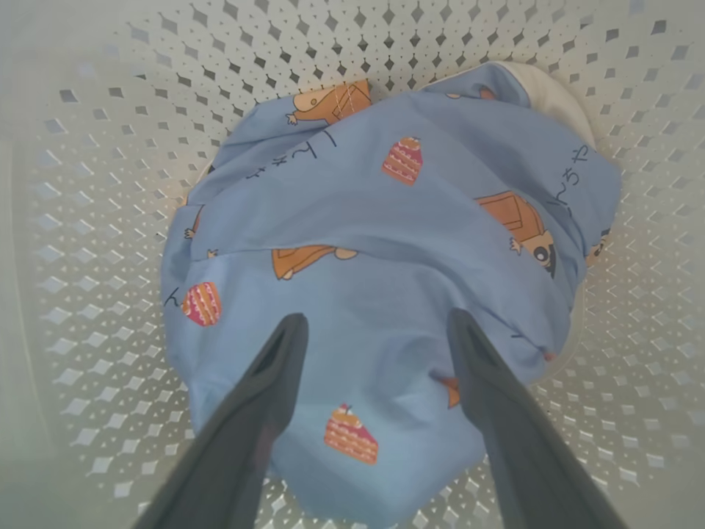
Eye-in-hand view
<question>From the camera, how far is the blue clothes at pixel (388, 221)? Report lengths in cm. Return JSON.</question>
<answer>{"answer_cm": 14}</answer>
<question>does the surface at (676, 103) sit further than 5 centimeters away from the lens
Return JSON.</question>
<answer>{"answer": true}</answer>
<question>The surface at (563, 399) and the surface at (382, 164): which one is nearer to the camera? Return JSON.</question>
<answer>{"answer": "surface at (382, 164)"}</answer>
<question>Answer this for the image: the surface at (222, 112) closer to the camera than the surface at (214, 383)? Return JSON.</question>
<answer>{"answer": false}</answer>
